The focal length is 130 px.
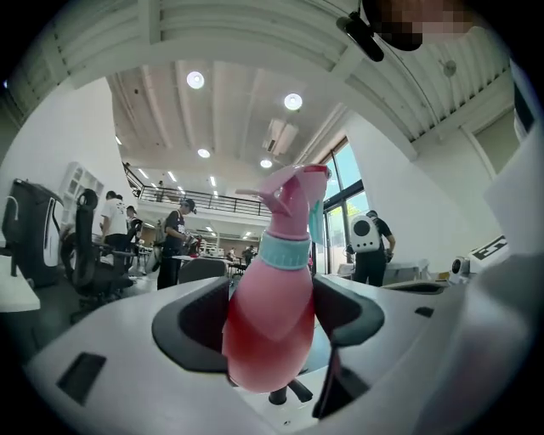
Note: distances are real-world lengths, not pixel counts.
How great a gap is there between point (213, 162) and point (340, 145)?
5.784 metres

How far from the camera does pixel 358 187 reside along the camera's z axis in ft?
9.550

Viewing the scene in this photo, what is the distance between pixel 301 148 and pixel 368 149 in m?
3.452

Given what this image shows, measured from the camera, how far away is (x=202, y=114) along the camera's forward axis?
4147mm

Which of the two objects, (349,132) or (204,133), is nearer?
(349,132)

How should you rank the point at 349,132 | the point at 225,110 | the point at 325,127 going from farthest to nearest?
the point at 225,110, the point at 325,127, the point at 349,132

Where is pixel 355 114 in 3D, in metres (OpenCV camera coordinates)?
(2.360, -2.827, 2.597)

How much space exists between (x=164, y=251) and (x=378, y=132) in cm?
459.5

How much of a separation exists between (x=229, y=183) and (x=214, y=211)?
1.596m

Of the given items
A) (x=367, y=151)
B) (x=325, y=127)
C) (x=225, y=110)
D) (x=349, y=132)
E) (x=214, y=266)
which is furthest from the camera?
(x=225, y=110)

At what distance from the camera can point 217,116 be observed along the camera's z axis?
4.235 m

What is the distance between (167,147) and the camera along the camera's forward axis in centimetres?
534.4

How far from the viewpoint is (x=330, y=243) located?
3806 millimetres

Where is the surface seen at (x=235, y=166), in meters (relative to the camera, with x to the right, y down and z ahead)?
(-1.871, -2.641, 6.381)

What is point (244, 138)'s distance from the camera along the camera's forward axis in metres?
5.218

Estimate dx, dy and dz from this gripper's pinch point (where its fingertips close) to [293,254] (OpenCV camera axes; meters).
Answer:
(0.008, -0.026, -0.022)

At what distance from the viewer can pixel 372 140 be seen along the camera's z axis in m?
2.241

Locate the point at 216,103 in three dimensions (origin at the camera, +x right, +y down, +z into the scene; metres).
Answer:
(-2.035, -4.252, 3.672)

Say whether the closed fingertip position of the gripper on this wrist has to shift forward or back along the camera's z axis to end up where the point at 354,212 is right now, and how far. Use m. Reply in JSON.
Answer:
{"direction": "forward", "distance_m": 2.938}

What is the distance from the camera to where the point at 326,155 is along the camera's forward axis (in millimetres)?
4246

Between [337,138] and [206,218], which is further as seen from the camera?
[206,218]

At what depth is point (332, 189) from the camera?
3.924 metres

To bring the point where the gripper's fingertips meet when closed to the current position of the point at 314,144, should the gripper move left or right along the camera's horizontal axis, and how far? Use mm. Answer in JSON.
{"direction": "right", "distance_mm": 1561}

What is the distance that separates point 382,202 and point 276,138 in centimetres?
396.0

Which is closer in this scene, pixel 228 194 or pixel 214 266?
pixel 214 266

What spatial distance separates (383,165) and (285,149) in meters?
3.845

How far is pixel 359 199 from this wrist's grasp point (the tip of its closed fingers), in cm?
369.0
